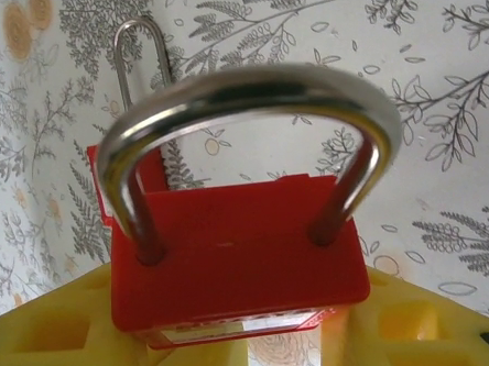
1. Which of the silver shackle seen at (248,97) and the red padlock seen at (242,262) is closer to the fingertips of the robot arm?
the red padlock
